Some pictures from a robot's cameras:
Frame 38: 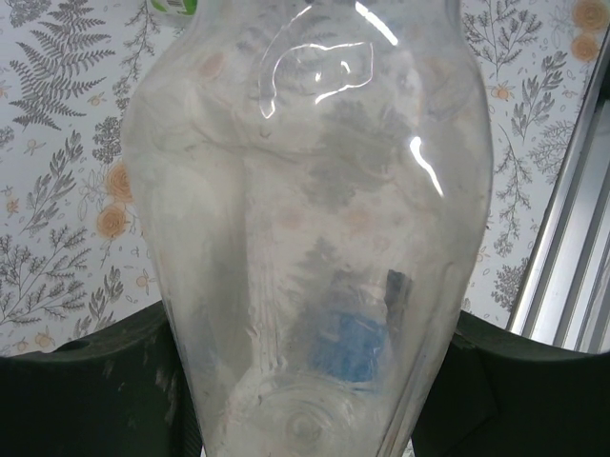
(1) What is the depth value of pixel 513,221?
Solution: From the viewpoint of this photo, pixel 513,221 is 353 mm away.
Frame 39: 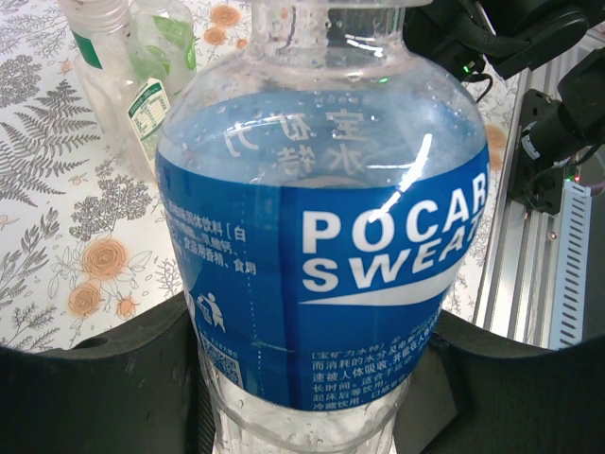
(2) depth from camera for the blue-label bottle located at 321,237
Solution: In camera coordinates, the blue-label bottle located at 321,237 has a depth of 54 mm.
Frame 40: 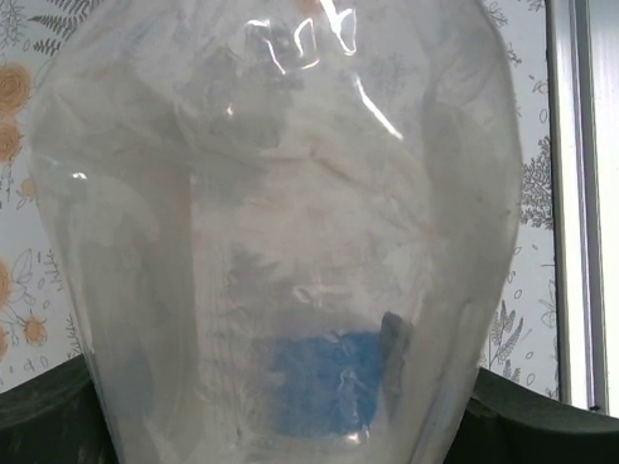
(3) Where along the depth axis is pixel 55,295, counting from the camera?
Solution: Pixel 55,295 has a depth from the camera of 331 mm.
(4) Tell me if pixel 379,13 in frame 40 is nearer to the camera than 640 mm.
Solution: yep
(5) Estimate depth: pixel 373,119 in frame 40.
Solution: The distance between the lens and pixel 373,119 in frame 40 is 298 mm.
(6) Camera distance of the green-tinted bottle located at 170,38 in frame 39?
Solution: The scene depth at the green-tinted bottle located at 170,38 in frame 39 is 340 mm.
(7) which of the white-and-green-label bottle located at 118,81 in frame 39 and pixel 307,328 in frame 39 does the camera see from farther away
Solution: Of the white-and-green-label bottle located at 118,81 in frame 39 and pixel 307,328 in frame 39, the one with the larger depth is the white-and-green-label bottle located at 118,81 in frame 39.
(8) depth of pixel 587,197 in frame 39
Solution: The z-distance from the camera to pixel 587,197 in frame 39 is 501 mm.
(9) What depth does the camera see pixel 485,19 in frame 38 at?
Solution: The distance between the lens and pixel 485,19 in frame 38 is 390 mm.
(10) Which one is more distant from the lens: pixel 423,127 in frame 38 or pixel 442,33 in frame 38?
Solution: Checking pixel 423,127 in frame 38 against pixel 442,33 in frame 38, the farther from the camera turns out to be pixel 442,33 in frame 38.
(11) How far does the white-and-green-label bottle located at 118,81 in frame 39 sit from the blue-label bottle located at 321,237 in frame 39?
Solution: The estimated distance from the white-and-green-label bottle located at 118,81 in frame 39 to the blue-label bottle located at 321,237 in frame 39 is 286 mm.
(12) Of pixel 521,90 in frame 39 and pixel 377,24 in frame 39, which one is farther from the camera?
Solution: Of pixel 377,24 in frame 39 and pixel 521,90 in frame 39, the camera is farther from pixel 521,90 in frame 39.
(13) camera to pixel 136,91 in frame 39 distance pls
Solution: Looking through the camera, pixel 136,91 in frame 39 is about 293 mm away.
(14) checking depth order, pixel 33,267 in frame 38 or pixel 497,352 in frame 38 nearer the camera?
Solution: Comparing pixel 33,267 in frame 38 and pixel 497,352 in frame 38, the smaller distance from the camera belongs to pixel 497,352 in frame 38.
